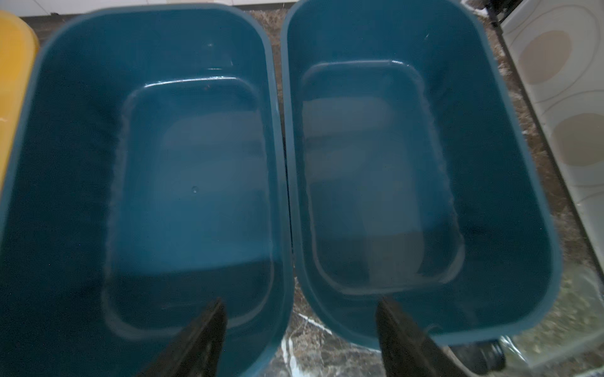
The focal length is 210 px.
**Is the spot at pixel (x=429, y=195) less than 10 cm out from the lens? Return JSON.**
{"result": false}

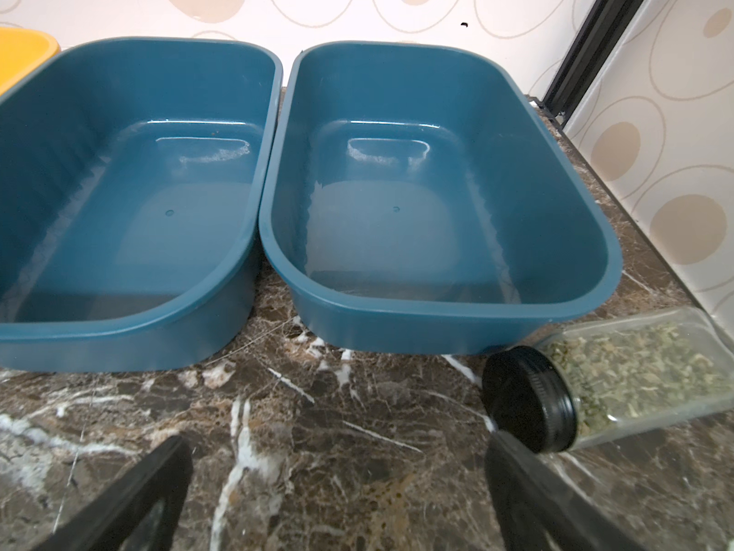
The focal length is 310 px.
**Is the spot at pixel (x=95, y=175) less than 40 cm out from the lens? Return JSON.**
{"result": true}

